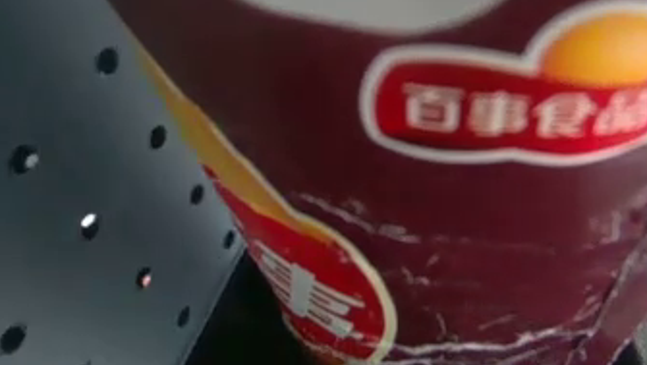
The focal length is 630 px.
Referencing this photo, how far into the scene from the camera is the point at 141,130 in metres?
0.144

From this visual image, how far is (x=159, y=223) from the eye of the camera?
6.17 inches

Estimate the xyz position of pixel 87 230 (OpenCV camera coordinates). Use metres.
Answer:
(-0.048, 0.010, 0.139)

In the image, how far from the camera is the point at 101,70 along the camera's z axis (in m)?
0.129

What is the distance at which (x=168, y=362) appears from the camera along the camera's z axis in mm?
175

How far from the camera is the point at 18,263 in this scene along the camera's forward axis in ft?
0.403

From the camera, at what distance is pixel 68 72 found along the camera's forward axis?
12.2 cm

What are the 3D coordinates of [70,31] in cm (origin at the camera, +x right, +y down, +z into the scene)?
(-4.5, -2.7, 12.0)

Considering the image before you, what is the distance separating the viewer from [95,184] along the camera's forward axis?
0.443 ft

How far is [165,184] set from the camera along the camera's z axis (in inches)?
6.10

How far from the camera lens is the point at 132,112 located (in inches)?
5.48

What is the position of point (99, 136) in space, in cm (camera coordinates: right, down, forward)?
(-4.4, -0.9, 13.3)

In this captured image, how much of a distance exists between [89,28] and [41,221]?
1.46 inches

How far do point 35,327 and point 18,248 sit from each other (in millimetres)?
18
